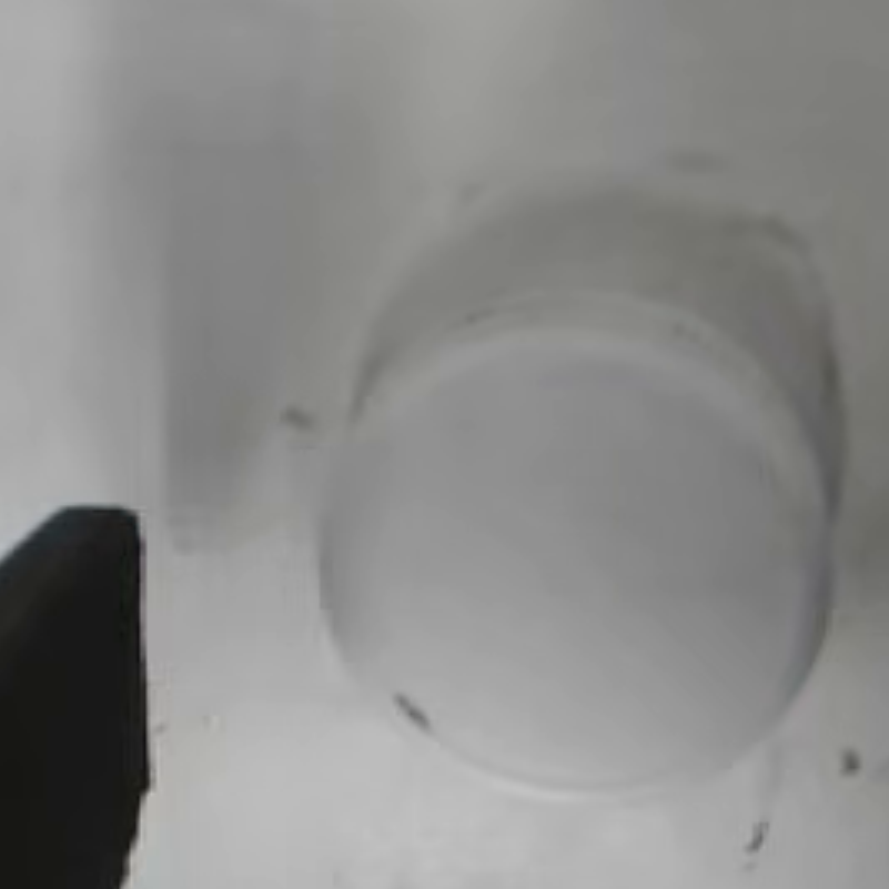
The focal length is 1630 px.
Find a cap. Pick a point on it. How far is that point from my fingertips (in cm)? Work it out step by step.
Where the fingertips would meet: pixel (537, 625), depth ≈ 12.1 cm
Cap: pixel (581, 547), depth ≈ 12.2 cm
Ahead = object depth - fingertip depth = 12.2 - 12.1 = 0.1 cm
Right of the fingertips ≈ 0.3 cm
Down from the fingertips ≈ -0.6 cm
Straight-line distance = √(ahead² + right² + down²) = √(0.1² + 0.3² + (-0.6)²) = 0.7 cm
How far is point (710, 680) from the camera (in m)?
0.12
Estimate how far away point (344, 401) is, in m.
0.13
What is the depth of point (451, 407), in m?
0.12
